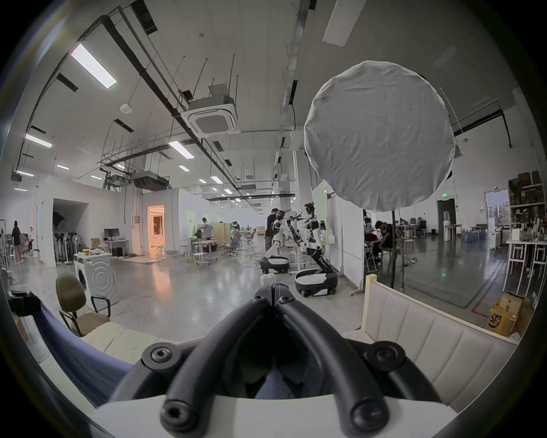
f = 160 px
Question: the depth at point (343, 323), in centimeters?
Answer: Around 157.3 centimeters

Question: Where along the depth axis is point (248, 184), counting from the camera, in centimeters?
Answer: Around 799.8 centimeters

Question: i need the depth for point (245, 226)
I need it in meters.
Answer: Around 7.339 meters

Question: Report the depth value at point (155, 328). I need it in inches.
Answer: Around 53.6 inches

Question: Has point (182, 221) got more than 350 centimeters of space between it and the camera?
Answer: Yep

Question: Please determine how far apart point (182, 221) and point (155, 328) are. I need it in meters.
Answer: Around 5.935 meters

